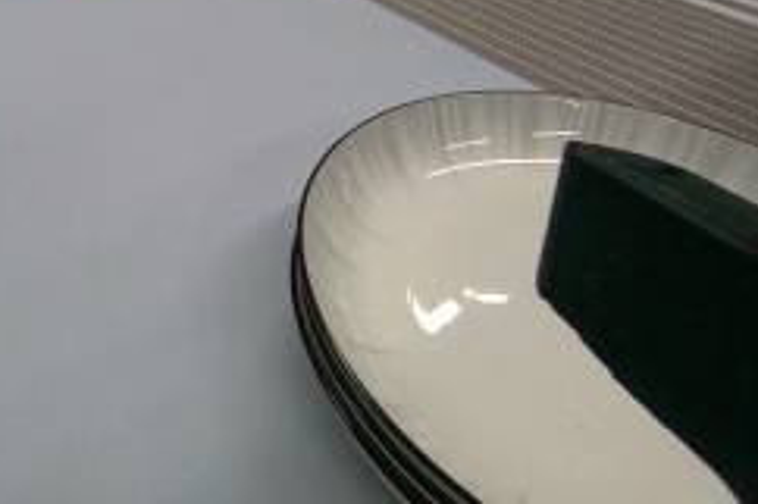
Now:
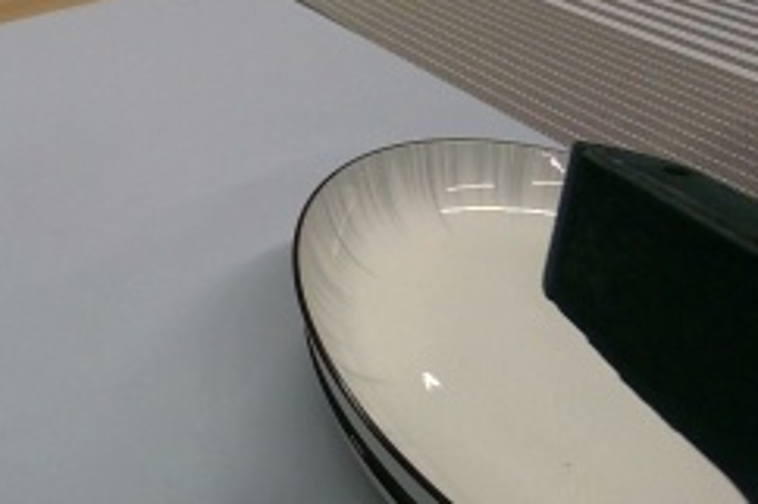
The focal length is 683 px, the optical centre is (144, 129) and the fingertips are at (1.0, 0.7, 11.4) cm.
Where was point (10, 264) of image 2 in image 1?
[3, 240]
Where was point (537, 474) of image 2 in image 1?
[548, 439]
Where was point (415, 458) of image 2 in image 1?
[422, 429]
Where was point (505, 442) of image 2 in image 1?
[516, 409]
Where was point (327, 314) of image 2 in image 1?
[332, 286]
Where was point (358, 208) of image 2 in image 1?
[365, 173]
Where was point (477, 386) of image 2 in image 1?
[488, 350]
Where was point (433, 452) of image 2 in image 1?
[441, 422]
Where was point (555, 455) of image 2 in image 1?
[569, 416]
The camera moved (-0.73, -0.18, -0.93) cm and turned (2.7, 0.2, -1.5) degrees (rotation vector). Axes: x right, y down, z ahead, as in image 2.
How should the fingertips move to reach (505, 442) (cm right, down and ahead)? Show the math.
Same point in image 1: (516, 409)
Lens distortion: small, but the parallax is too slight for a reliable depth
Depth by eye ≈ 20.4 cm
Right of the camera ≈ 10.9 cm
Down from the camera ≈ 9.5 cm
From the fingertips = (right, down, depth) - fingertips = (10.9, 9.5, 20.4) - (1.0, 0.7, 11.4) = (9.9, 8.8, 9.0) cm
Between the fingers? no
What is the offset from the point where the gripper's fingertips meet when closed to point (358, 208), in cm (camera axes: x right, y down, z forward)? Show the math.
Same point in image 1: (365, 173)
Lens distortion: too large to triangulate
Depth by eye ≈ 24.9 cm
Right of the camera = (x - centre x) * depth / focal length = (358 - 144) * 24.9 / 683 = 7.8 cm
Down from the camera = (y - centre y) * depth / focal length = (208 - 129) * 24.9 / 683 = 2.9 cm
From the fingertips = (right, down, depth) - fingertips = (7.8, 2.9, 24.9) - (1.0, 0.7, 11.4) = (6.8, 2.2, 13.5) cm
Between the fingers? no
